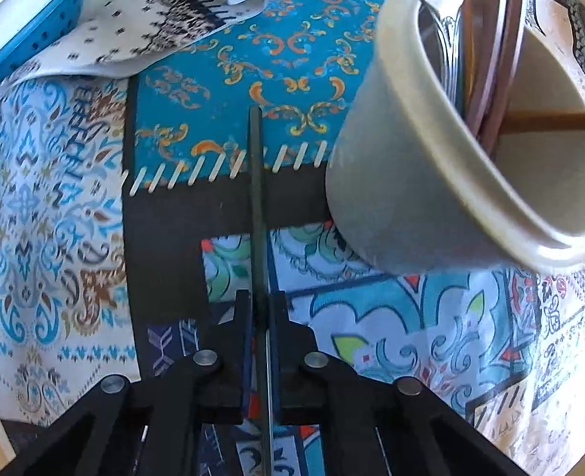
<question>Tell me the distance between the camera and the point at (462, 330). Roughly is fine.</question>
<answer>about 0.12 m</answer>
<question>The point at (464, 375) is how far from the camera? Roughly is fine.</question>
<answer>about 0.12 m</answer>
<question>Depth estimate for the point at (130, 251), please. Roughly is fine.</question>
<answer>about 0.11 m</answer>
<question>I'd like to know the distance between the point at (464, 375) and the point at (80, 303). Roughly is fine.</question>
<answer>about 0.18 m</answer>
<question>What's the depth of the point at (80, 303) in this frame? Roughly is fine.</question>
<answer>about 0.11 m</answer>
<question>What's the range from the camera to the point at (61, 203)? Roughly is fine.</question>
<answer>about 0.11 m</answer>
